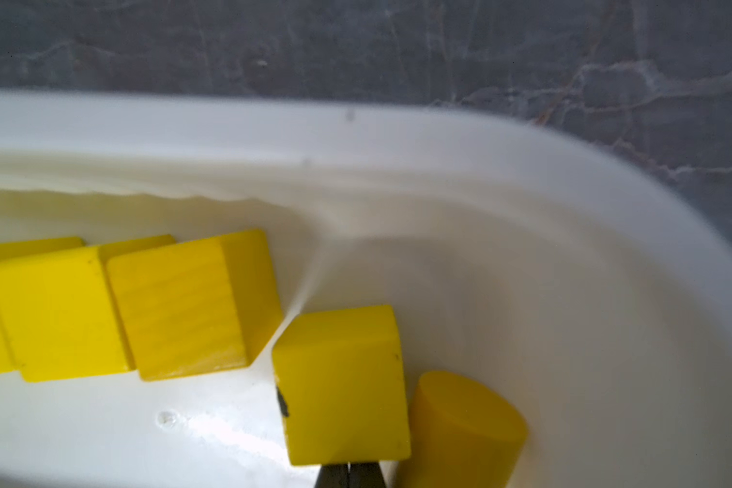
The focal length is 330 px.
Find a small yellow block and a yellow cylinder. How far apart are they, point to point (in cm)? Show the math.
Small yellow block: pixel (51, 289), depth: about 7.8 cm
Yellow cylinder: pixel (467, 426), depth: about 8.3 cm
Offset in the image plane: about 10.7 cm
Depth offset = 8.3 - 7.8 = 0.5 cm
Total distance = sqrt(offset in the image plane^2 + depth offset^2) = sqrt(10.7^2 + 0.5^2) = 10.7 cm
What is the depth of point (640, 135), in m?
0.091
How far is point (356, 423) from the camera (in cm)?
7.8
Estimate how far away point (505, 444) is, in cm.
8.4
